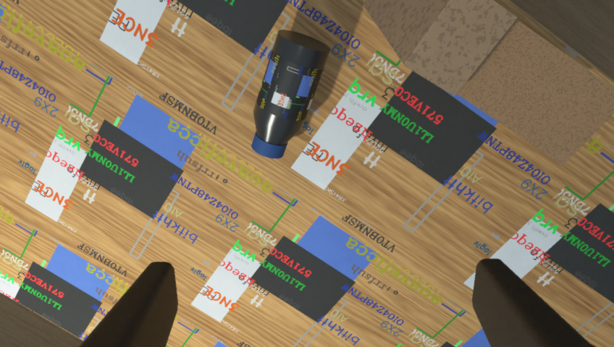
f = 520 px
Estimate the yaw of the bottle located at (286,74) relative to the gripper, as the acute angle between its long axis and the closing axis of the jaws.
71°
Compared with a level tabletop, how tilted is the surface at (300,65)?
13°
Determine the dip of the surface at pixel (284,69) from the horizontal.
16°
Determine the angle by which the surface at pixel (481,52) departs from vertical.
75°
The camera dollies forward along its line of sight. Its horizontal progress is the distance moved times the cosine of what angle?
65°
